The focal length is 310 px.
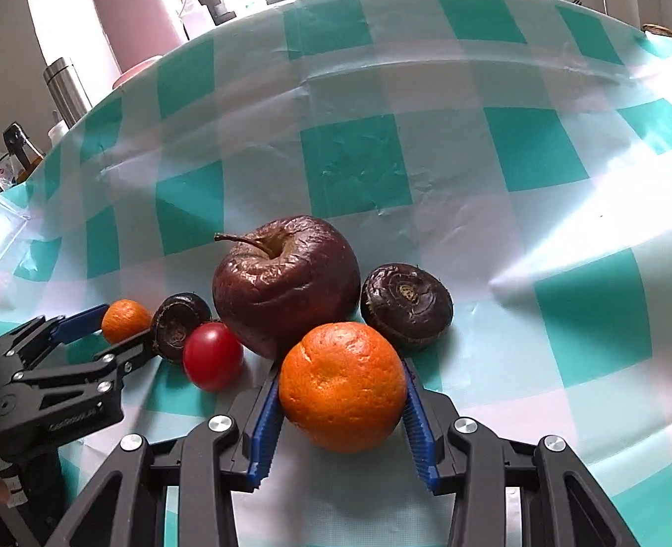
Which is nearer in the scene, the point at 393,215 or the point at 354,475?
the point at 354,475

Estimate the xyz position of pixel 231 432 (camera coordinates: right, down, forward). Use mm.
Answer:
(-29, 43, 71)

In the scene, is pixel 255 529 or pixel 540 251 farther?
pixel 540 251

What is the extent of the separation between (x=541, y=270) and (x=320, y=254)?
0.354 feet

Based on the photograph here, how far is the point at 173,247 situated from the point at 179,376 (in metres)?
0.090

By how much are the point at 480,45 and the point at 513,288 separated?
16.5cm

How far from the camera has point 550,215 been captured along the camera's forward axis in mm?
132

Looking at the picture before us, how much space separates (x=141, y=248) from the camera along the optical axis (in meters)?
0.200

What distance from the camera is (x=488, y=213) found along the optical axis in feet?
0.494

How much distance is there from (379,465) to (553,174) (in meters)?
0.177

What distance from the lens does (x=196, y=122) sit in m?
0.186

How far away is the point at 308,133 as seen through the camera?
0.171m

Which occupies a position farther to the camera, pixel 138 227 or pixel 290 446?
pixel 138 227

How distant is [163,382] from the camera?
0.517 feet

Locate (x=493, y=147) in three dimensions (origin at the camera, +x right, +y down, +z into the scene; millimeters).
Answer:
(92, -75, 152)

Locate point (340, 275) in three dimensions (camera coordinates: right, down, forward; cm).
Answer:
(0.2, 0.1, 11.9)

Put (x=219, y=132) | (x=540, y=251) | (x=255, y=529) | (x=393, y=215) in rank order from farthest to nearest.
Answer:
(x=219, y=132) > (x=393, y=215) > (x=540, y=251) > (x=255, y=529)

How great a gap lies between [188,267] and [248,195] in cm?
6.4

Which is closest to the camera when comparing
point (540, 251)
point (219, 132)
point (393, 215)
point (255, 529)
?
point (255, 529)

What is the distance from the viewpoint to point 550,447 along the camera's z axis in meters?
0.057

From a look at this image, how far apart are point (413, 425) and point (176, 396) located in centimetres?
13.5

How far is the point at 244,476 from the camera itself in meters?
0.060

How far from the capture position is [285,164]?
17.4 cm
